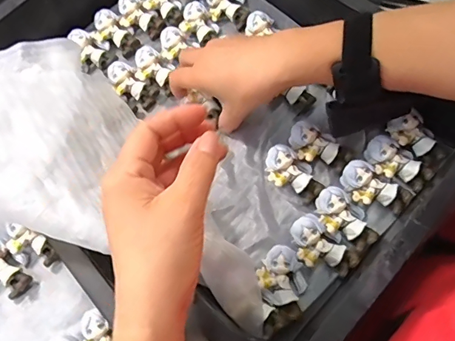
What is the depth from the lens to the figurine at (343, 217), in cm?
40.2
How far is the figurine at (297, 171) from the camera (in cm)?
42.5
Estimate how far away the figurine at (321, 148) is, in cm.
43.4
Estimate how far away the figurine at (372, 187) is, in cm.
41.2
